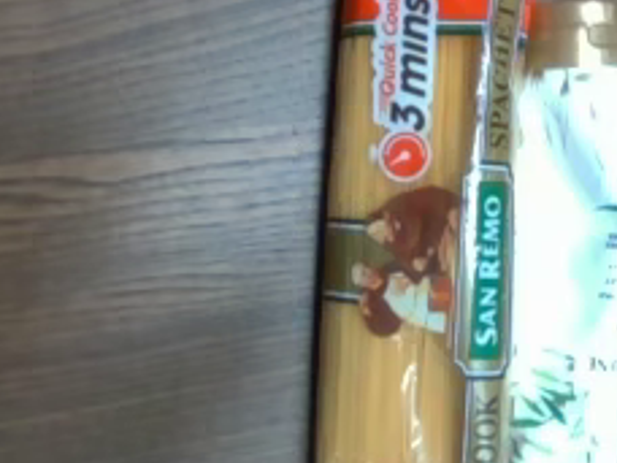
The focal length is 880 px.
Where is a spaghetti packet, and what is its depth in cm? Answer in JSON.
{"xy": [412, 458], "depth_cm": 33.5}
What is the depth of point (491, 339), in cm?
33.1
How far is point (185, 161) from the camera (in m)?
0.35
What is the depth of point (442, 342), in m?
0.33
